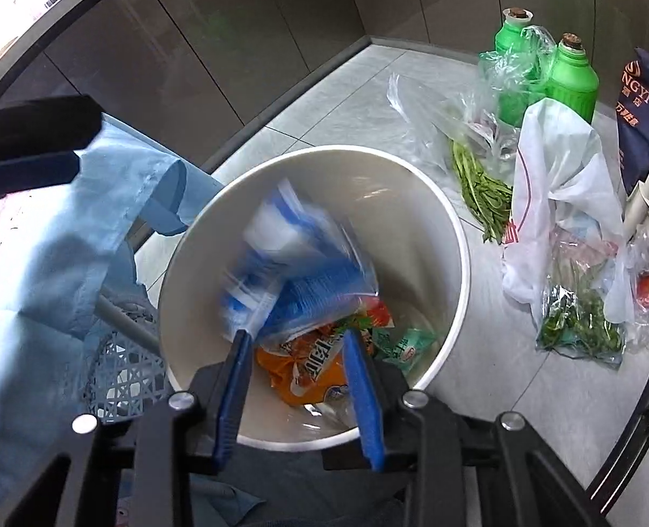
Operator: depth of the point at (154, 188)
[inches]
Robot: 8.1 in
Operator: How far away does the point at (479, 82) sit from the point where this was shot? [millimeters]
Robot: 615 mm
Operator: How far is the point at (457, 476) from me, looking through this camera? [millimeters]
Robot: 52 mm
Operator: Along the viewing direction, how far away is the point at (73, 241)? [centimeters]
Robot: 14.1 cm
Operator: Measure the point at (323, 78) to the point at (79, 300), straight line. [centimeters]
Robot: 129.3 cm
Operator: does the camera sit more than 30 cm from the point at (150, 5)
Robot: Yes
